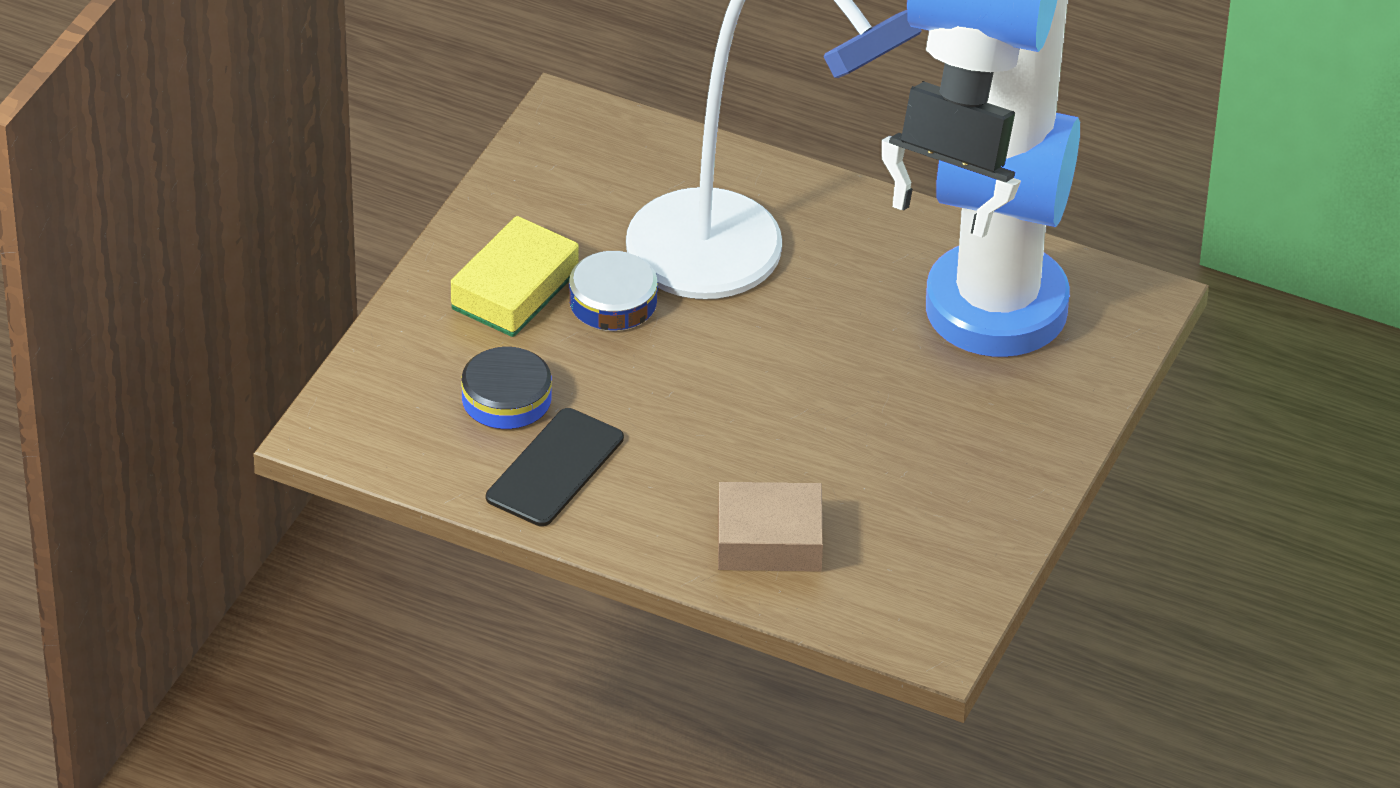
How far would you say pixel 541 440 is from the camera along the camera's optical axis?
474.7cm

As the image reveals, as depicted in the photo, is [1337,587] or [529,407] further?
[1337,587]

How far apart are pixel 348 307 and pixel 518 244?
25.06 inches

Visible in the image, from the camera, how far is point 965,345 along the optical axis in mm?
4848

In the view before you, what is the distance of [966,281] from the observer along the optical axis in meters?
4.842

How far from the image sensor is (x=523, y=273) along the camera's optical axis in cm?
486.9

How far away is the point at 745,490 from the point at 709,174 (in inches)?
14.58

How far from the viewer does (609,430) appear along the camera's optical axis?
4.758 meters

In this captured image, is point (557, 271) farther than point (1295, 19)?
No

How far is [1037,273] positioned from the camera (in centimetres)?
483.6

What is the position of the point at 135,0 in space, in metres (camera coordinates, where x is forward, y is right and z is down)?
(4.750, -0.532, -0.371)

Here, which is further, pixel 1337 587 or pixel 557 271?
pixel 1337 587

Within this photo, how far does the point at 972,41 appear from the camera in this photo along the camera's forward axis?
4.321m

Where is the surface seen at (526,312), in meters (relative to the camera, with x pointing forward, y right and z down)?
(4.860, -0.167, -0.079)

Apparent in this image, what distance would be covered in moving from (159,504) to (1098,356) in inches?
39.63

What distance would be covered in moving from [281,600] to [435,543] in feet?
0.611

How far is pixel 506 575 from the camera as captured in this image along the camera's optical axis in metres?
5.494
